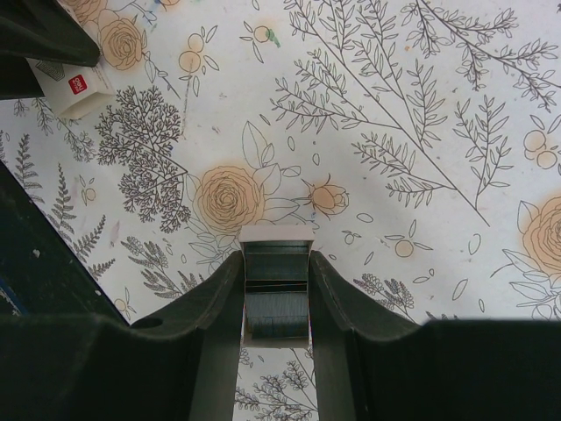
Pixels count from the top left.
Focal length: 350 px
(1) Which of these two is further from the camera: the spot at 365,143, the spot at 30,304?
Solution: the spot at 30,304
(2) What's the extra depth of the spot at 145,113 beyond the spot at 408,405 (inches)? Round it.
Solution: 6 inches
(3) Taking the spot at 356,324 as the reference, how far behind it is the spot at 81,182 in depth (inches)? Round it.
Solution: 5 inches
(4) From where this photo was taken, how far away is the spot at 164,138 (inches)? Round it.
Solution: 8 inches
